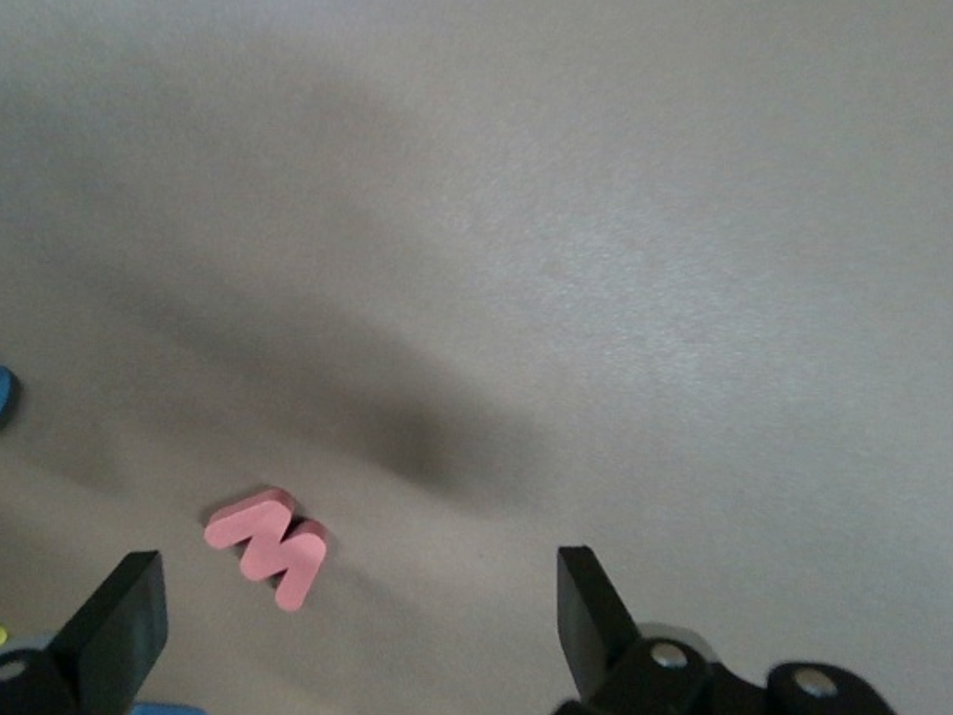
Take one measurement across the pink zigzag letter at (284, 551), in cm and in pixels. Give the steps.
Actual span ≈ 3.1 cm
Edges: (233, 505), (314, 577)
Apparent span = √((314 - 233)² + (577 - 505)²) = 108 px
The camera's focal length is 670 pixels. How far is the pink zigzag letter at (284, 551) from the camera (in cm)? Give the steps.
Depth = focal length · actual span / apparent span = 670 · 3.1 / 108 = 19.2 cm
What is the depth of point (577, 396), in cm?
19.2
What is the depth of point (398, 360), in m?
0.189
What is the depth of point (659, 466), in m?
0.197
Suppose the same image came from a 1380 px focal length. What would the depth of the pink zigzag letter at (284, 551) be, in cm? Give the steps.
Depth = focal length · actual span / apparent span = 1380 · 3.1 / 108 = 39.6 cm
